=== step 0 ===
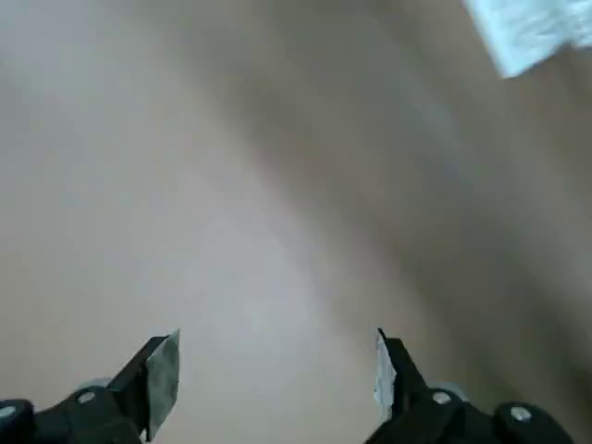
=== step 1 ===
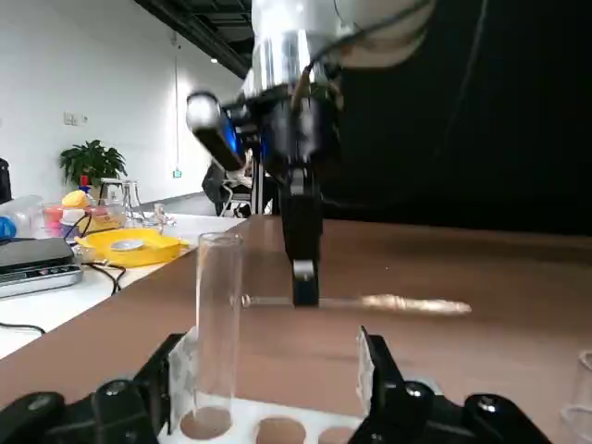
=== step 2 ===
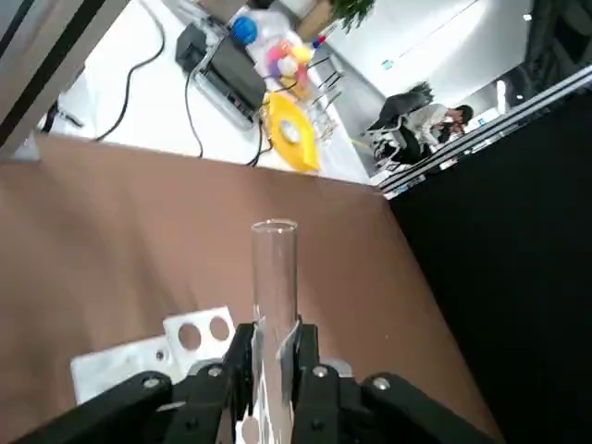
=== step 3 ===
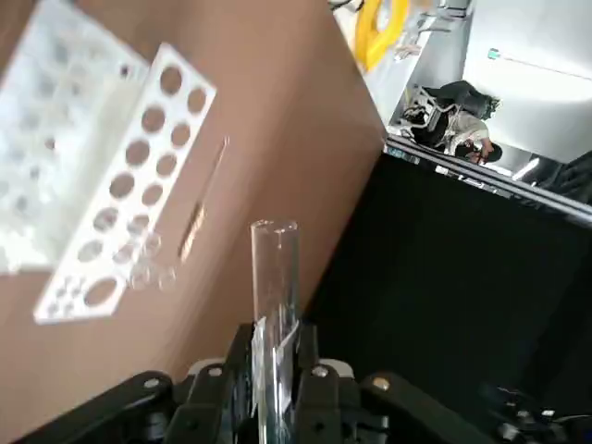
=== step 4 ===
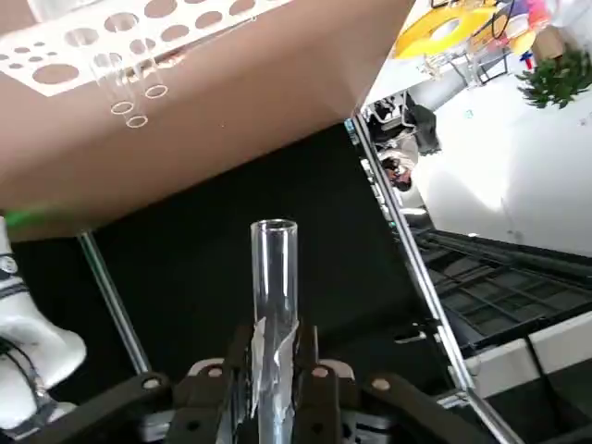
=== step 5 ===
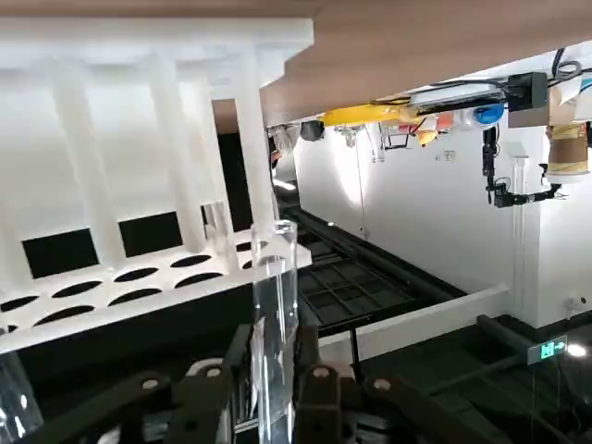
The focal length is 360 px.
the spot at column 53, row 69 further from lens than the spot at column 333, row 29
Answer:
no
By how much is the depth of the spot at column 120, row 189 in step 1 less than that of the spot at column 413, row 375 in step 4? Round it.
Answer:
0.35 m
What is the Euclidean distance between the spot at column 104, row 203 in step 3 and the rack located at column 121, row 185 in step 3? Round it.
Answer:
0.02 m
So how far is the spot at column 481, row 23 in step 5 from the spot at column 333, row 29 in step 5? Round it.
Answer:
0.08 m
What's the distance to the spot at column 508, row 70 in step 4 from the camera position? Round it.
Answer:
1.08 m
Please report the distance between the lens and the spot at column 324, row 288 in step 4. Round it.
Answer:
1.41 m
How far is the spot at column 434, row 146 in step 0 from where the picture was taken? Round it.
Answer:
0.52 m
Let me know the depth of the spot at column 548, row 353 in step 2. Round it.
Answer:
1.12 m
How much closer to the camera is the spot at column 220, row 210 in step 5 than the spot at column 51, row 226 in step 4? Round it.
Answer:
0.92 m
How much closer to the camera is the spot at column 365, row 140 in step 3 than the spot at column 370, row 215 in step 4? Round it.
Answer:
0.29 m
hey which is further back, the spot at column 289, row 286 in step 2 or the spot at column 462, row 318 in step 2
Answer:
the spot at column 462, row 318 in step 2
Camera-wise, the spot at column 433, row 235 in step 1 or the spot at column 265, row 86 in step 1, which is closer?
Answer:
the spot at column 265, row 86 in step 1
